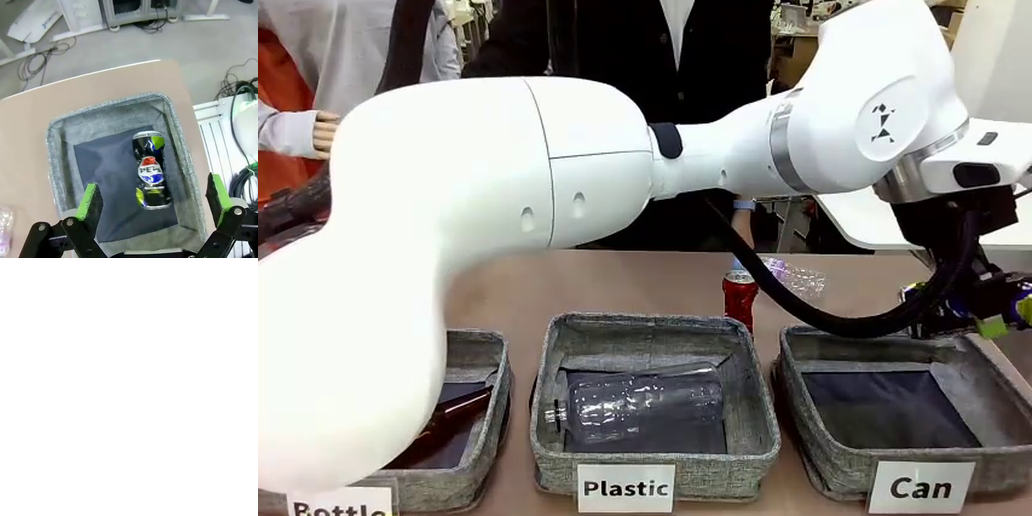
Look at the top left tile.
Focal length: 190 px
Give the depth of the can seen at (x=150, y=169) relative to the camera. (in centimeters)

~31.7 cm

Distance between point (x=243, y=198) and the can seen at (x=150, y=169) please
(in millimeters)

~348 mm

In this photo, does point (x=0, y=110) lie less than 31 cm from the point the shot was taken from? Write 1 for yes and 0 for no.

0

